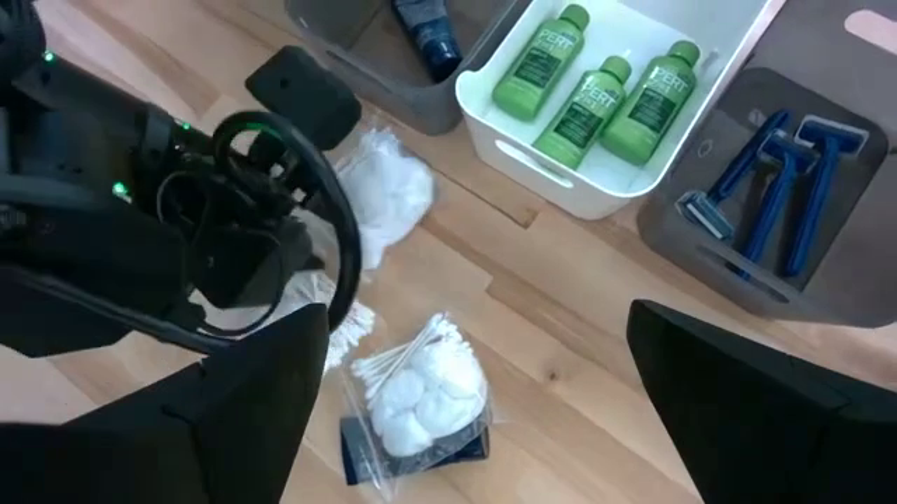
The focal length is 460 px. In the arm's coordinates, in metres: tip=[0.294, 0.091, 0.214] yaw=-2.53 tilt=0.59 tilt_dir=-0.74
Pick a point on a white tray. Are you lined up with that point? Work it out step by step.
White tray: at (634, 30)
Going straight down, the gripper lands at: (506, 341)
Offset right in the picture: about 0.109 m
Offset up in the picture: about 0.250 m
Picture right, in the arm's axes = (cos(yaw), sin(yaw)) = (cos(-2.53), sin(-2.53)) = (-0.819, -0.574)
Picture up, in the arm's axes = (-sin(yaw), cos(yaw)) = (0.574, -0.819)
Move = offset right * picture right + offset up * picture up = 0.109 * (-0.819, -0.574) + 0.250 * (0.574, -0.819) = (0.054, -0.267) m
Target = tip + move = (0.294, 0.091) + (0.054, -0.267) = (0.348, -0.176) m
Length of the move = sqrt(0.054^2 + (-0.267)^2) = 0.272 m
Lined up (within 0.02 m)? 0.272 >= 0.02, so no
